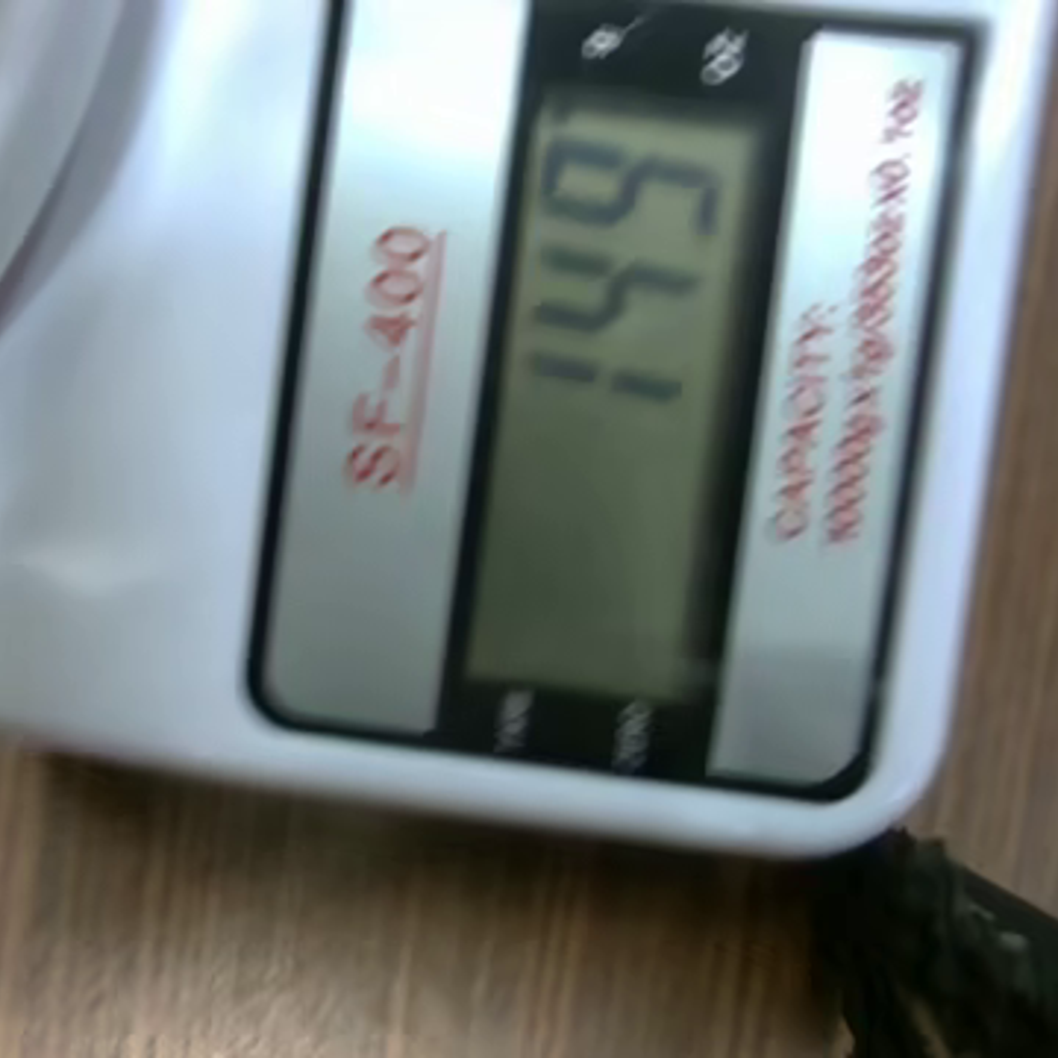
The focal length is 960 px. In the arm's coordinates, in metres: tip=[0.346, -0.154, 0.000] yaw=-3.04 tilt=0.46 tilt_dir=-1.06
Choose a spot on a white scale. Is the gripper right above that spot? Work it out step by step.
White scale: pixel (421, 483)
Where the gripper would land: (411, 834)
Gap right in the image ≈ 0.004 m
Gap up in the image ≈ 0.039 m
Image right, in the arm's axes = (cos(yaw), sin(yaw)) = (cos(-3.04), sin(-3.04)) = (-0.995, -0.101)
Image up, in the arm's axes = (-sin(yaw), cos(yaw)) = (0.101, -0.995)
Move = gap right · image right + gap up · image up = 0.004 · (-0.995, -0.101) + 0.039 · (0.101, -0.995) = (0.000, -0.039) m
Target = tip + move = (0.346, -0.154) + (0.000, -0.039) = (0.346, -0.193) m
Length of the move = √(0.000² + (-0.039)²) = 0.039 m
Lined up (within 0.02 m)? 0.039 ≥ 0.02, so no
